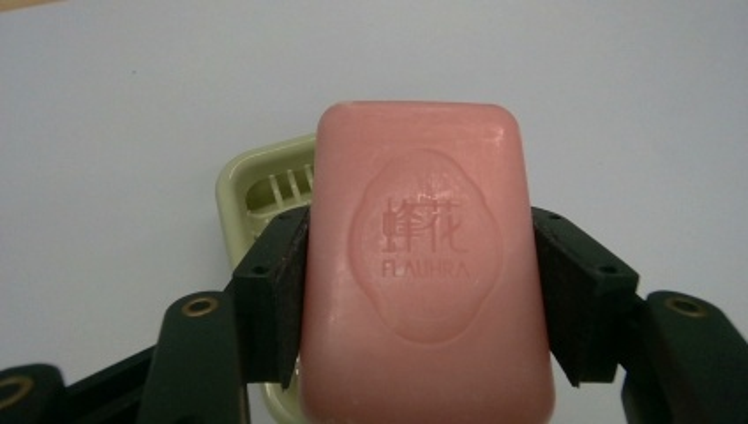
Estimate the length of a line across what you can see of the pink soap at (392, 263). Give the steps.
Physical span ≈ 4.8 cm
Endpoints: (307, 263), (535, 263)
Span in pixels = 535 - 307 = 228 px
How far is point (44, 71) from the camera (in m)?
0.238
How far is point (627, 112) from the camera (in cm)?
24.2
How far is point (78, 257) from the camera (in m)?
0.182
